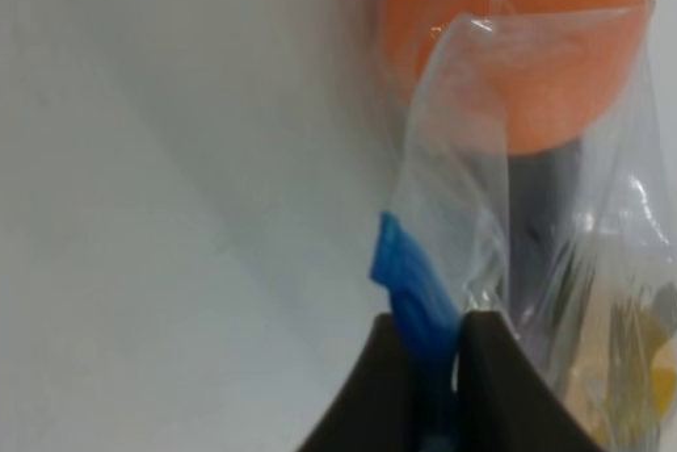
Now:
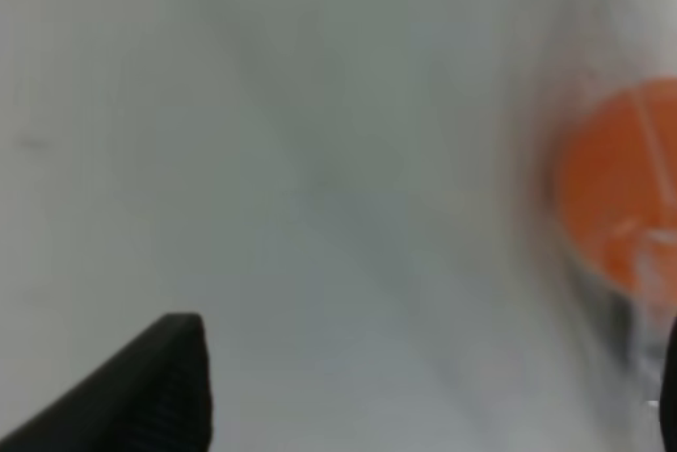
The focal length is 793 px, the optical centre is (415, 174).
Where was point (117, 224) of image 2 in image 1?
out of view
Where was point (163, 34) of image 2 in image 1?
out of view
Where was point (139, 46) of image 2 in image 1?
out of view
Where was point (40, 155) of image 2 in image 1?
out of view
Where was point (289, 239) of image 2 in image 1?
out of view
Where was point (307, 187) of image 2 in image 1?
out of view
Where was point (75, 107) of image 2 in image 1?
out of view
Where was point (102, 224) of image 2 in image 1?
out of view
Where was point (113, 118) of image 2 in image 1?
out of view
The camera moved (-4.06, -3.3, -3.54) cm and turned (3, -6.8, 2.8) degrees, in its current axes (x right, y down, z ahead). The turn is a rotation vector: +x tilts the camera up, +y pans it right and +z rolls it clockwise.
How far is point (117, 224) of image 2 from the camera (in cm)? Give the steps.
Same point in image 1: out of view, so can't triangulate
Depth ≈ 15.3 cm
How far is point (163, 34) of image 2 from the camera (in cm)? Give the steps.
Same point in image 1: out of view, so can't triangulate
Depth ≈ 15.6 cm
